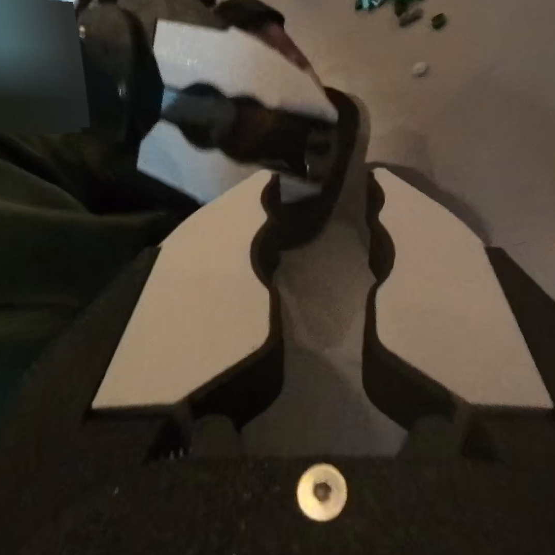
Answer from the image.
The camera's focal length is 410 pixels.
the surface at (439, 172)/the surface at (367, 335) farther from lens:
the surface at (439, 172)
the surface at (477, 186) to the surface at (22, 278) dist:
27 cm
the surface at (477, 186) distance to camera:
19 cm
